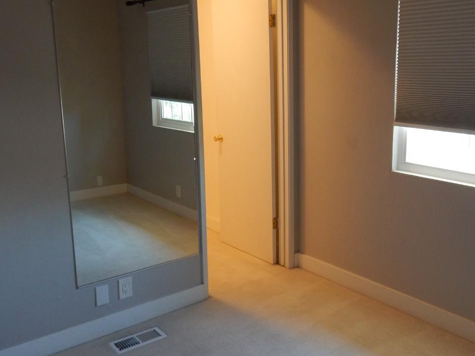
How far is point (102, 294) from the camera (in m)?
2.724
